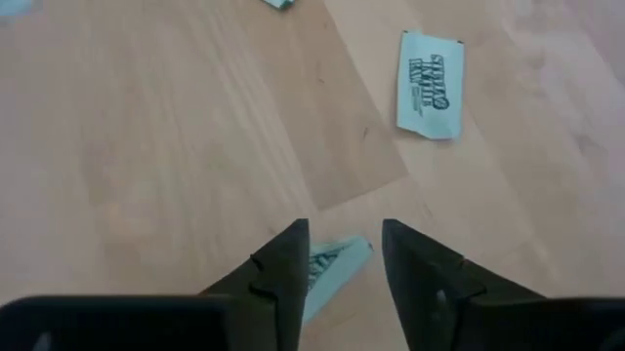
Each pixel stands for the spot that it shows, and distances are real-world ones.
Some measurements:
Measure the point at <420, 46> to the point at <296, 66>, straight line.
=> about 7.0cm
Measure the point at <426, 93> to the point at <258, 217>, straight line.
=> about 10.7cm
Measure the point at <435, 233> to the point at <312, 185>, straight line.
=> about 6.1cm
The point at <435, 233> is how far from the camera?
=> about 14.8cm
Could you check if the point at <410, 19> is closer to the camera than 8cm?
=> no
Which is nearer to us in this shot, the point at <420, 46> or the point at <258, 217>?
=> the point at <258, 217>
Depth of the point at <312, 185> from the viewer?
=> about 14.9cm
